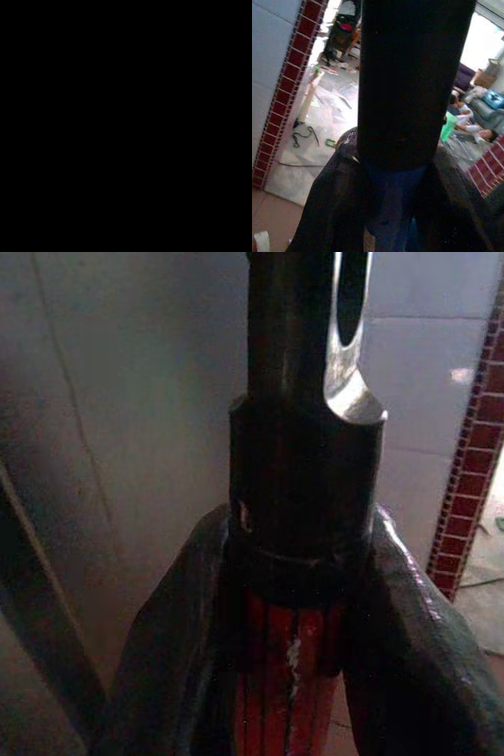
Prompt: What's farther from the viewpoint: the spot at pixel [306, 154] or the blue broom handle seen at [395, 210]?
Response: The spot at pixel [306, 154].

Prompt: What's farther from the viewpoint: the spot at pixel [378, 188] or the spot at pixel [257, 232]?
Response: The spot at pixel [257, 232].

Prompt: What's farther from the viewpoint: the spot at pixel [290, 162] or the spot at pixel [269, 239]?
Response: The spot at pixel [290, 162].

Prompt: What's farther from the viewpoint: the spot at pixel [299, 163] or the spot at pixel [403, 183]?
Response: The spot at pixel [299, 163].

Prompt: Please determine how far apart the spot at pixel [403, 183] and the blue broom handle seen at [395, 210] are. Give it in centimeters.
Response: 1.3 cm.

